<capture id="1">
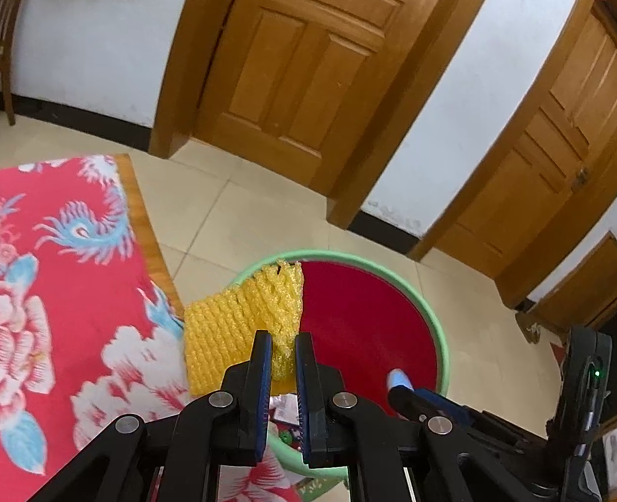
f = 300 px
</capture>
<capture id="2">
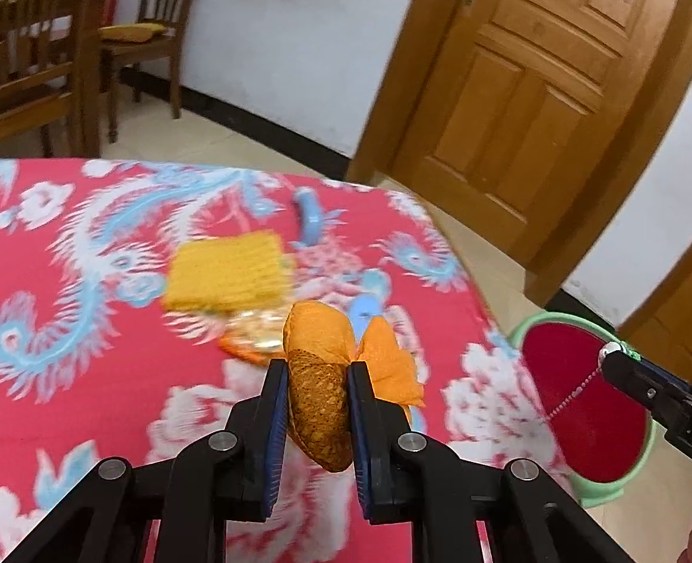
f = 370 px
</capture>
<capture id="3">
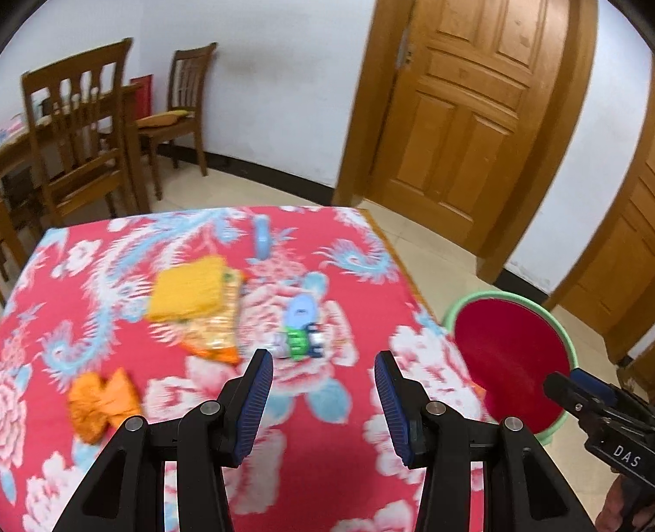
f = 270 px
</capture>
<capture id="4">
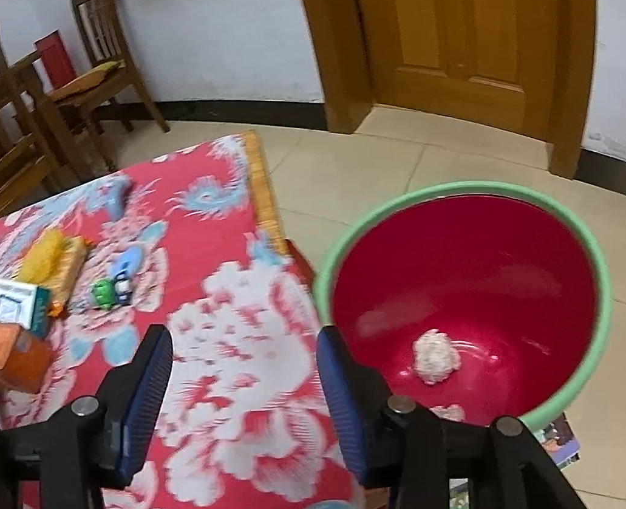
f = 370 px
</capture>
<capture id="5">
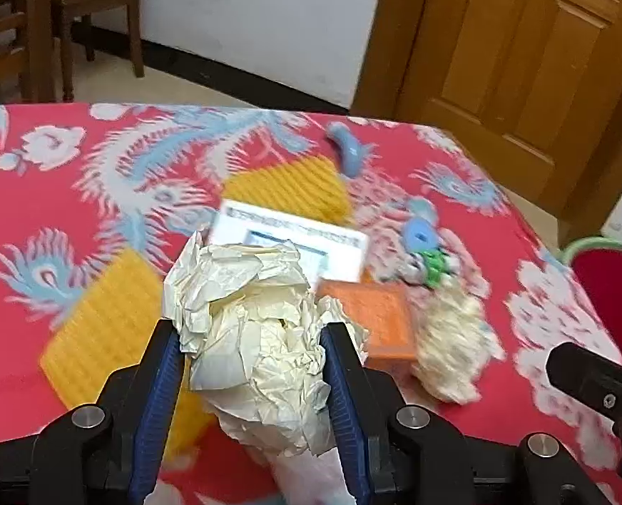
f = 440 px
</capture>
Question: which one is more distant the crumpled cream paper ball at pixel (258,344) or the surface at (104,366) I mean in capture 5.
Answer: the surface at (104,366)

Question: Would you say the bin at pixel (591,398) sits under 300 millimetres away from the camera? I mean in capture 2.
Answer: no

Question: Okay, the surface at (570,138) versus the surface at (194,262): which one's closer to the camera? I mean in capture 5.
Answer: the surface at (194,262)

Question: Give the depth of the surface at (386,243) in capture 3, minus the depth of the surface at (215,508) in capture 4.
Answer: 200 millimetres

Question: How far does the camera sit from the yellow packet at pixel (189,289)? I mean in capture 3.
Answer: 208 millimetres

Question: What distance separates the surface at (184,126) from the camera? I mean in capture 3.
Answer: 1275 millimetres

